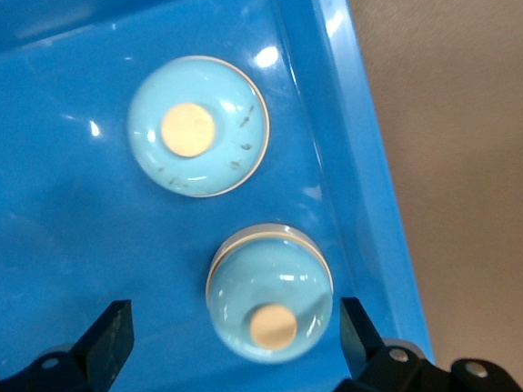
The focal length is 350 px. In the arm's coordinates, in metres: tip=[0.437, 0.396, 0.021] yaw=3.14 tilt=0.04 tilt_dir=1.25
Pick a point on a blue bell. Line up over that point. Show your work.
Blue bell: pixel (271, 290)
Going straight down, the gripper lands at: (236, 305)
Offset right in the picture ≈ 0.017 m
Offset up in the picture ≈ 0.012 m
Picture right, in the arm's axes = (cos(yaw), sin(yaw)) = (cos(3.14), sin(3.14)) = (-1.000, 0.002)
Picture up, in the arm's axes = (-sin(yaw), cos(yaw)) = (-0.002, -1.000)
Move = offset right × picture right + offset up × picture up = 0.017 × (-1.000, 0.002) + 0.012 × (-0.002, -1.000) = (-0.017, -0.012) m
Goal = tip + move = (0.437, 0.396) + (-0.017, -0.012) = (0.420, 0.384) m
Length of the move = √((-0.017)² + (-0.012)²) = 0.021 m
Lined up before the move (within 0.02 m)? 0.021 ≥ 0.02, so no
